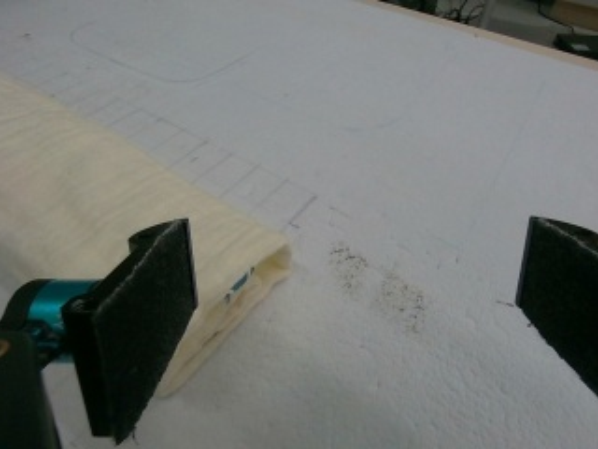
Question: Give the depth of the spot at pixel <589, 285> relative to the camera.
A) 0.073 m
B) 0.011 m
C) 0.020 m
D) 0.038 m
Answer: A

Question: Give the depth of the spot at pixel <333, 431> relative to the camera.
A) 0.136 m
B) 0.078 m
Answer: A

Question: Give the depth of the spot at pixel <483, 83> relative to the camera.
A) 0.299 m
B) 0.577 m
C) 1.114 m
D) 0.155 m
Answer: A

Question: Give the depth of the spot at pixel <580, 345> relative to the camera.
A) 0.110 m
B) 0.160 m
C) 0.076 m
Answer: C

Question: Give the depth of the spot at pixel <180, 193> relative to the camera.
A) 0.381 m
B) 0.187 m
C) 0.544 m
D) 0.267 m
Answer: B

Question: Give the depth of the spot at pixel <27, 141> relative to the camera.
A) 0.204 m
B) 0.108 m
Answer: A

